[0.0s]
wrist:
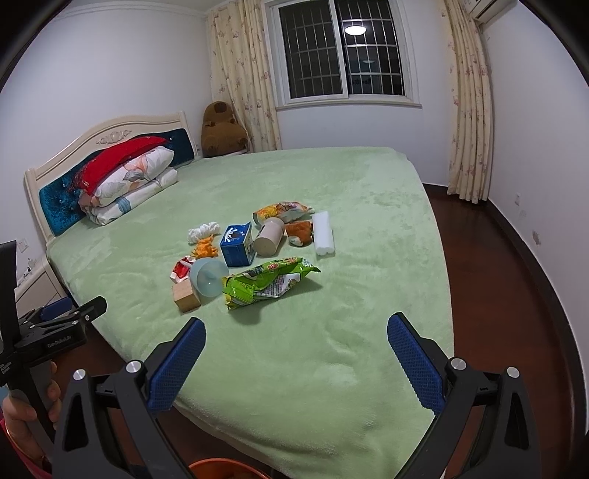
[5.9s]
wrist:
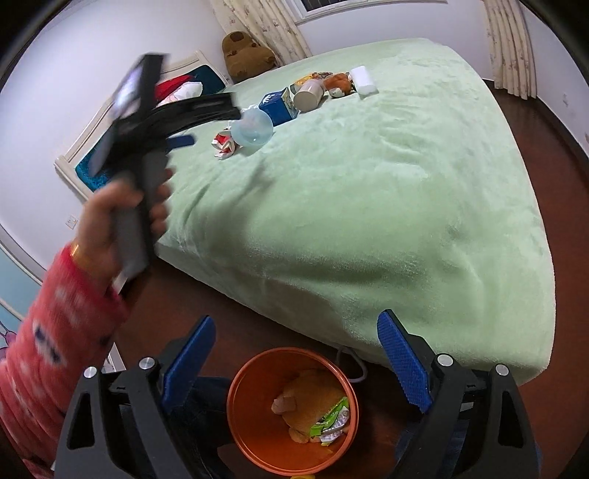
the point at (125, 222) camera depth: 147mm
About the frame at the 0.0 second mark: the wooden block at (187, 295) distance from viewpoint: 319mm
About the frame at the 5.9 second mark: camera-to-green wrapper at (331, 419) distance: 382mm
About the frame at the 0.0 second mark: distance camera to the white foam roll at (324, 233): 423mm
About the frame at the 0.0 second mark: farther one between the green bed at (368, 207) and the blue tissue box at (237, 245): The green bed
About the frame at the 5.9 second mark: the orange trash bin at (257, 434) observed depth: 353mm
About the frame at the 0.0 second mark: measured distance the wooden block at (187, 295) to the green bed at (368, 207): 479mm
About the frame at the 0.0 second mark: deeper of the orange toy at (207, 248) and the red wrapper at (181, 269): The orange toy
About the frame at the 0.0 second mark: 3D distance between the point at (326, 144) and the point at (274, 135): 578mm
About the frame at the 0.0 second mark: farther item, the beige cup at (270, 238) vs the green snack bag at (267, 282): The beige cup
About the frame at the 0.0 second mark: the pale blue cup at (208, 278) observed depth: 341mm
